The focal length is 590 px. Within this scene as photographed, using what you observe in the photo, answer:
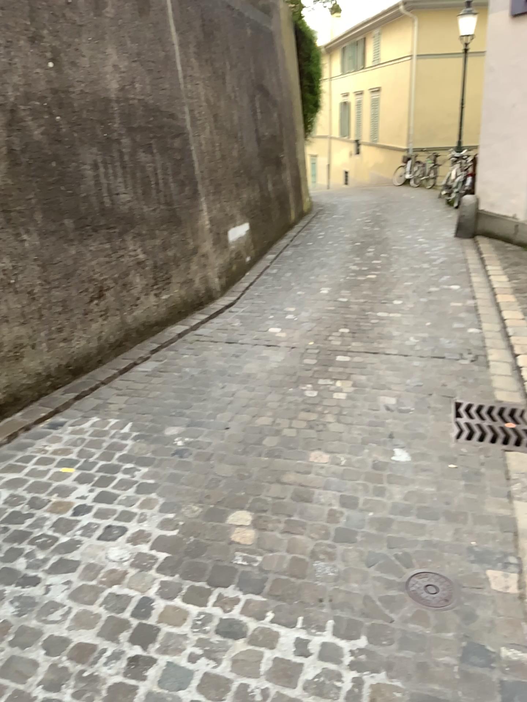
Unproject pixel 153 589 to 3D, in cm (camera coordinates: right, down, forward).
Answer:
(-37, 80, 197)

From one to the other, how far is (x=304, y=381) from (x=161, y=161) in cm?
213

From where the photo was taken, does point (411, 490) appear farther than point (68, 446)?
No

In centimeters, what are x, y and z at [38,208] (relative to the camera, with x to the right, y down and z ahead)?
(-127, -79, 330)

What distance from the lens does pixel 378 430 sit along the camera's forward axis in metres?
3.00

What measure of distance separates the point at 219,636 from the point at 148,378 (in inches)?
83.5

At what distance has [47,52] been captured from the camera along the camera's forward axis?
334 centimetres

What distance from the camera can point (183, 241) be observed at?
15.9 ft

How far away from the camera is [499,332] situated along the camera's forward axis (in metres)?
4.41

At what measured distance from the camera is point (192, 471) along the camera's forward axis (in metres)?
2.65

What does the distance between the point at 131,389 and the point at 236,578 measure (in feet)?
5.81

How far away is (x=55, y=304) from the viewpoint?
3.44 m

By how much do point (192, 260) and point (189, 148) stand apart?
94cm

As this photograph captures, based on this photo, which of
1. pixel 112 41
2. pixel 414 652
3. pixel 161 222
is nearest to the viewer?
pixel 414 652

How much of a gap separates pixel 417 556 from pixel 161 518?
3.22ft

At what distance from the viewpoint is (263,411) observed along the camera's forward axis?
323cm

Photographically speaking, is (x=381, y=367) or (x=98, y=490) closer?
(x=98, y=490)

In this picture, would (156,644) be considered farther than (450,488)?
No

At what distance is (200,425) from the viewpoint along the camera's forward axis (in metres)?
3.09

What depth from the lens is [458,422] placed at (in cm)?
307

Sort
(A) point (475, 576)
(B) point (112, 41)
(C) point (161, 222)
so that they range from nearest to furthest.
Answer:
1. (A) point (475, 576)
2. (B) point (112, 41)
3. (C) point (161, 222)

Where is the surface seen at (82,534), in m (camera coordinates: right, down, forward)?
(-0.69, 0.71, 2.23)

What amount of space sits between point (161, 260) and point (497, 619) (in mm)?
3447
